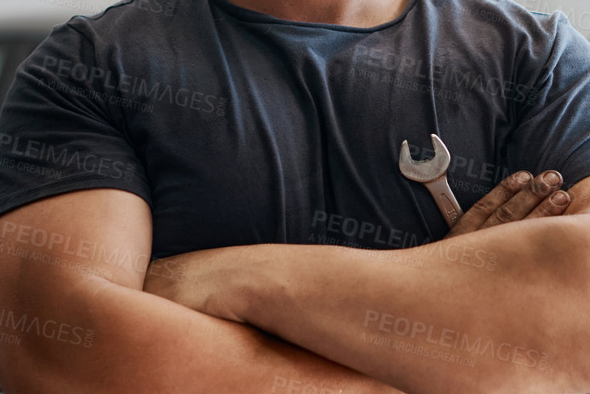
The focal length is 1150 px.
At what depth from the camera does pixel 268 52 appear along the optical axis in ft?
4.16

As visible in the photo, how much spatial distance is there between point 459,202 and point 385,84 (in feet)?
0.49

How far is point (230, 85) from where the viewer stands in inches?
48.5

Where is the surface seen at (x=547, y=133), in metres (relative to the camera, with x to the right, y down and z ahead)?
(0.27, -0.07, 1.23)

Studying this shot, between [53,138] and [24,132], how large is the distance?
1.3 inches

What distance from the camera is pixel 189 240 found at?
4.01 ft

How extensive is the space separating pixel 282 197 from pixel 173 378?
21 cm

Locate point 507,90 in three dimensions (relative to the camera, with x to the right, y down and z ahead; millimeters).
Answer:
(234, -116, 1255)

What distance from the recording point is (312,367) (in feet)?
3.76

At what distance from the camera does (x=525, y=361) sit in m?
1.09

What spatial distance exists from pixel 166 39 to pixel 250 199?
207 millimetres

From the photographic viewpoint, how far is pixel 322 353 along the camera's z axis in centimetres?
114

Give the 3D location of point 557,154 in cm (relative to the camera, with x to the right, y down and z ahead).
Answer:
(28, -4, 122)

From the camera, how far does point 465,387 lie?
3.57 ft

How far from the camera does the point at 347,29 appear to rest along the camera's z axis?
50.0 inches

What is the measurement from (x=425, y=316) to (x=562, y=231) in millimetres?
159

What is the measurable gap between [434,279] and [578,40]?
1.26 ft

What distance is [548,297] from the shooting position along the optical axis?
1106 mm
